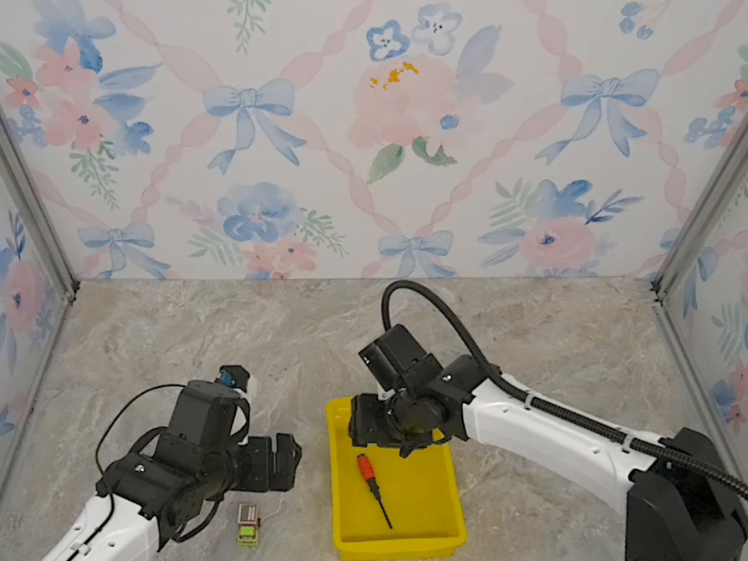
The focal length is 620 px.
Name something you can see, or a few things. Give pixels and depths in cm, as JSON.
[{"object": "small green grey toy", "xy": [249, 518], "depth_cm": 88.9}]
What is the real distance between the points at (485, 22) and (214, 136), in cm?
44.6
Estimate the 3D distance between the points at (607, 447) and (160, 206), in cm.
87.3
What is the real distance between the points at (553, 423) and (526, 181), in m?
0.651
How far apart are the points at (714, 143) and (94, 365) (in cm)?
111.4
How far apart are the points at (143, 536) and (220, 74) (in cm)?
71.2
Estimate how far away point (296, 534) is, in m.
0.912
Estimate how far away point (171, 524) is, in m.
0.572
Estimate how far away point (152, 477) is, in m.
0.571
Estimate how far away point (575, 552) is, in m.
0.896
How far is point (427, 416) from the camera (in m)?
0.640
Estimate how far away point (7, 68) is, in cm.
92.4
